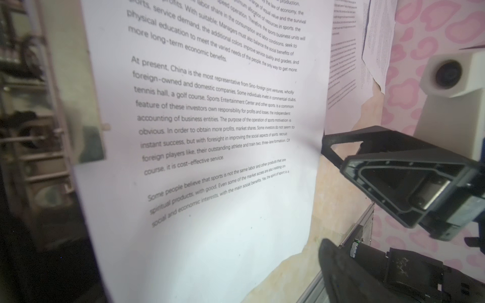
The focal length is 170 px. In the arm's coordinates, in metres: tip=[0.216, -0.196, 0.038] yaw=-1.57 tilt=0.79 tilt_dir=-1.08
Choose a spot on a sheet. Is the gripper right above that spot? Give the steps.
Sheet: at (211, 74)
Where the gripper would land: (202, 224)
Gap right in the image ≈ 0.007 m
Gap up in the image ≈ 0.095 m
Image right, in the arm's axes = (cos(yaw), sin(yaw)) = (cos(-1.57), sin(-1.57)) = (0.001, -1.000)
Image up, in the arm's axes = (-sin(yaw), cos(yaw)) = (1.000, 0.001)
Move = gap right * image right + gap up * image up = 0.007 * (0.001, -1.000) + 0.095 * (1.000, 0.001) = (0.095, -0.007) m
Goal = tip + move = (0.216, -0.196) + (0.095, -0.007) = (0.311, -0.203) m
Length of the move = sqrt(0.095^2 + (-0.007)^2) = 0.095 m
Lined up (within 0.02 m)? 0.095 >= 0.02, so no
